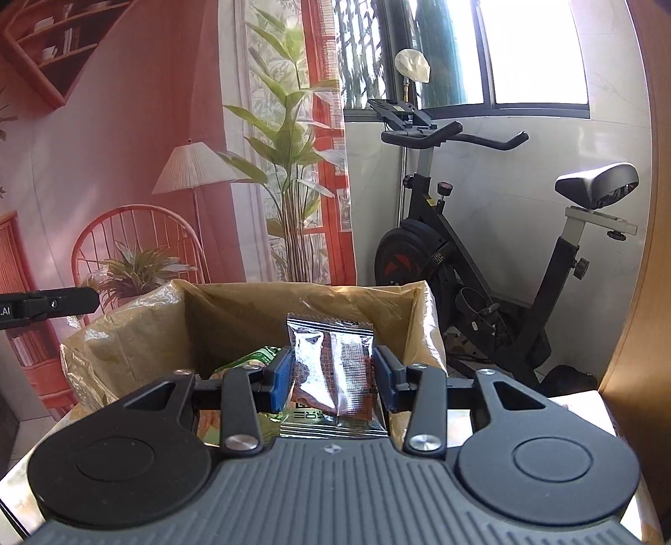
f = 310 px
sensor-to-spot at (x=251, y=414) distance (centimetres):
6.7
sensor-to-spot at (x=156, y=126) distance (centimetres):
65.5
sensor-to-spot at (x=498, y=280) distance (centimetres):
115.0
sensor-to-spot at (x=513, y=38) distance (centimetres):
83.6
